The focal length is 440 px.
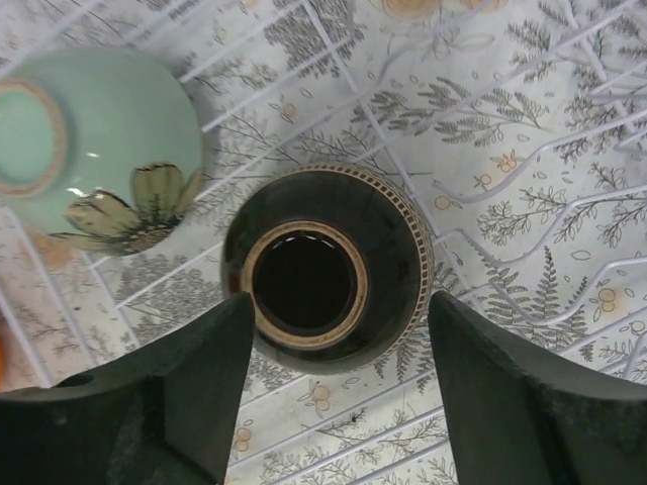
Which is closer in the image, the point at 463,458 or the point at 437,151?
the point at 463,458

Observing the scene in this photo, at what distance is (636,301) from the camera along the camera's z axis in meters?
0.236

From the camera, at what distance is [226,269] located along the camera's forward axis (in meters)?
0.201

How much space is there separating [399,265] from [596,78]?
0.161 meters

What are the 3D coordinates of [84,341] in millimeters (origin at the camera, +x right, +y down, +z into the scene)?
(-164, 68, 305)

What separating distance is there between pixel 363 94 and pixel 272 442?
226 millimetres

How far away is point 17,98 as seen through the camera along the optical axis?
0.201 metres

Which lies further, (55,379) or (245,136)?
(55,379)

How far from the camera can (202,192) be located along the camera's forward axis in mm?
281

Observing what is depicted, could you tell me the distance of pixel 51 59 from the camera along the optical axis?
8.30 inches

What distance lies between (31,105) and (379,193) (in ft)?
0.527

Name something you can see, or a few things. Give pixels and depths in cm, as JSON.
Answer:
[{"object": "dark brown bowl", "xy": [314, 273], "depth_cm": 18.0}]

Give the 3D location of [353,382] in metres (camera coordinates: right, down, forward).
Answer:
(0.019, 0.087, 0.270)

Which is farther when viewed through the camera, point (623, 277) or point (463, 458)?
point (623, 277)

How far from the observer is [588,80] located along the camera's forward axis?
233mm

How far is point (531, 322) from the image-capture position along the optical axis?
0.812 feet

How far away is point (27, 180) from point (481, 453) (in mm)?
216

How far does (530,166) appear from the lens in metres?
0.242
